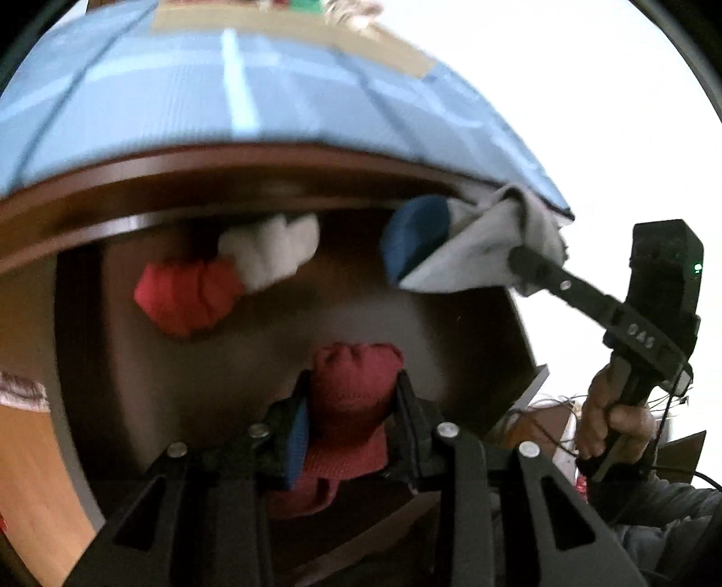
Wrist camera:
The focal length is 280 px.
1. Distance from the spot at (x=354, y=463) to the spot at (x=195, y=146)? (in centimeters)
14.5 cm
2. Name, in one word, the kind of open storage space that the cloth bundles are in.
Drawer
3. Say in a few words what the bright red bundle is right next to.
A whitish cloth bundle
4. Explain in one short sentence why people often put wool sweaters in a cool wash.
Hot water can make wool shrink.
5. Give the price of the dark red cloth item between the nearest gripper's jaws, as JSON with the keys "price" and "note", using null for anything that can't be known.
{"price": null, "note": "can't tell from the photo"}
6. How much is the distance from the dark red rolled underwear at (x=352, y=406) to the spot at (x=261, y=523)? (in centimeters)
5.7 cm
